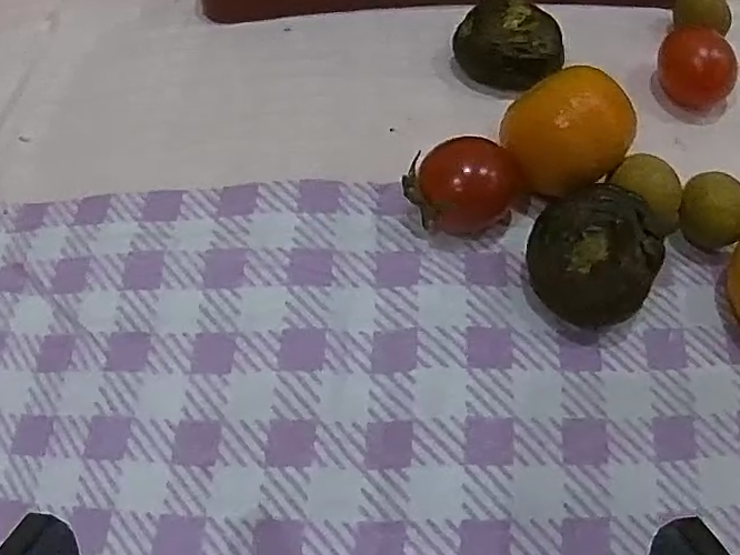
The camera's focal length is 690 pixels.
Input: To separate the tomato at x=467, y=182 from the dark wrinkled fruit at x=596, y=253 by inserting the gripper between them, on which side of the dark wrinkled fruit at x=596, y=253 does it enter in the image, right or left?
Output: left
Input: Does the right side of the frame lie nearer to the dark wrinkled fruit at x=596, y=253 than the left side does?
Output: yes
